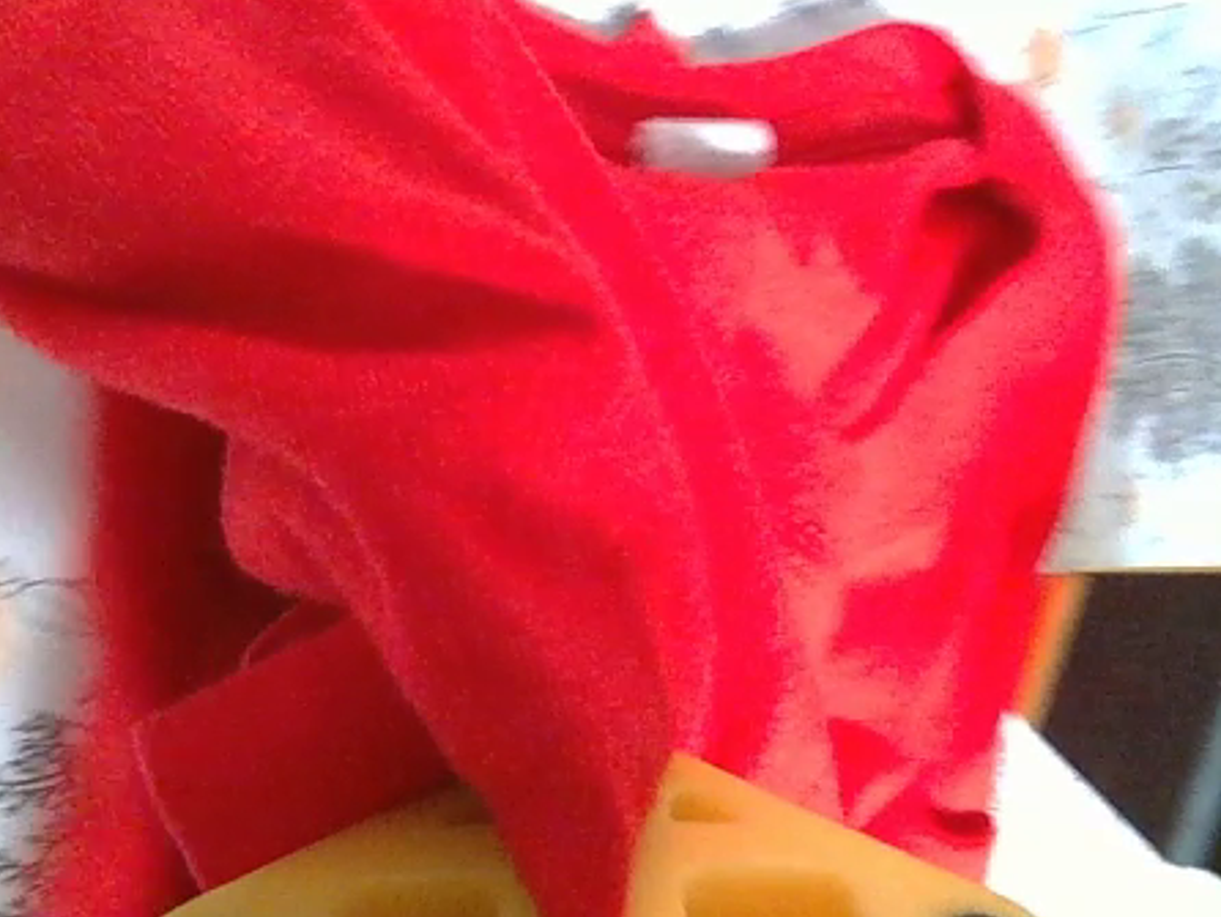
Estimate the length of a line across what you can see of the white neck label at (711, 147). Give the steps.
True span ≈ 2.7 cm
Endpoints: (633, 145), (773, 150)
Apparent span = √((773 - 633)² + (150 - 145)²) = 140 px
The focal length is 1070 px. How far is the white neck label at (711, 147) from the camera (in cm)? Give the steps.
Distance = focal length × true span / apparent span = 1070 × 2.7 / 140 = 20.6 cm
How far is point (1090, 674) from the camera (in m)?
0.215
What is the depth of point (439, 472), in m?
0.072
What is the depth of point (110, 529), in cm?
14.7
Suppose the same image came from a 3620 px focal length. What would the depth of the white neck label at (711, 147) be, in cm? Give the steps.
Distance = focal length × true span / apparent span = 3620 × 2.7 / 140 = 69.8 cm
